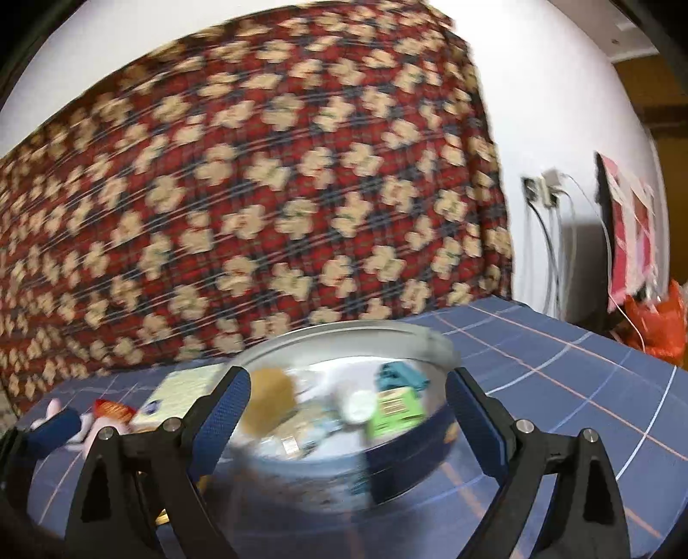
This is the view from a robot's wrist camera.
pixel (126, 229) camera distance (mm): 357
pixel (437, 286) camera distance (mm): 550
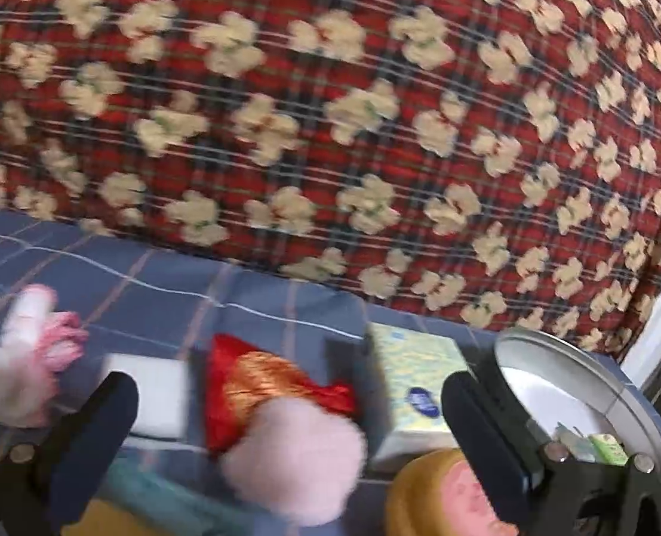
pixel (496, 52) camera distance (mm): 349
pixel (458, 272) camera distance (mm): 494
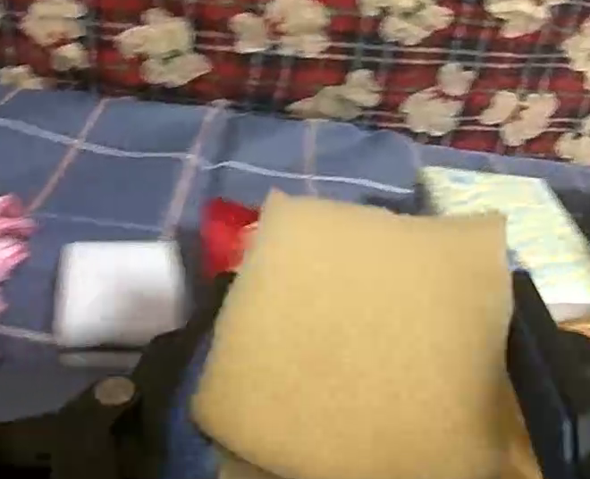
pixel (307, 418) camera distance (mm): 93
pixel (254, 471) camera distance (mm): 93
